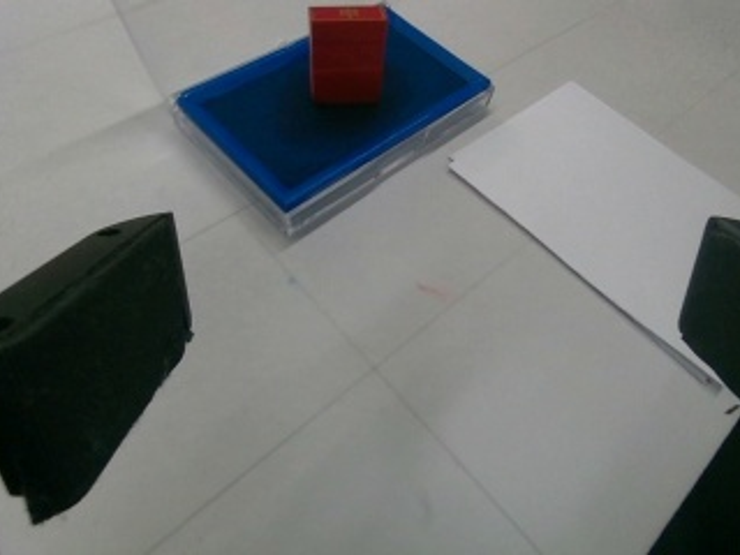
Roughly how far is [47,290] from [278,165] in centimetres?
16.1

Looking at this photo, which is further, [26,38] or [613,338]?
[26,38]

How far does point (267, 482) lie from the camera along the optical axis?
0.542 feet

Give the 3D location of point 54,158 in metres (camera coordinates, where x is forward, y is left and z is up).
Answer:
(0.230, 0.140, 0.053)

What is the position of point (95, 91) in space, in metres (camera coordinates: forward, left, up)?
(0.254, 0.134, 0.092)

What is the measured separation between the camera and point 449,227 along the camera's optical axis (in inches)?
8.84

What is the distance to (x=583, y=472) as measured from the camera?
0.566 ft

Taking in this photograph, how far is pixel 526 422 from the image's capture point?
18.1 centimetres

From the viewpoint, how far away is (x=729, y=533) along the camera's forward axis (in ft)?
0.539

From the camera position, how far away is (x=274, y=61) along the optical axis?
25.1 centimetres

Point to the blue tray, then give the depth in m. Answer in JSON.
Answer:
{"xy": [292, 139], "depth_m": 0.227}

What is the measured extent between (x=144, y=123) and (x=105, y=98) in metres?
0.027

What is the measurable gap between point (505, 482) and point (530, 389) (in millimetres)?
36

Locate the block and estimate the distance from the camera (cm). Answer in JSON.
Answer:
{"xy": [348, 54], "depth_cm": 22.0}

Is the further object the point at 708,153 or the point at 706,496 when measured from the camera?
the point at 708,153

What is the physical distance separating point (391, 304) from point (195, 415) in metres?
0.082

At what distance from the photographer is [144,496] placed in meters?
0.161

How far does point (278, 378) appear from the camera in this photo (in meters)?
0.184

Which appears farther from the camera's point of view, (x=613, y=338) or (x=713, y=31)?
(x=713, y=31)
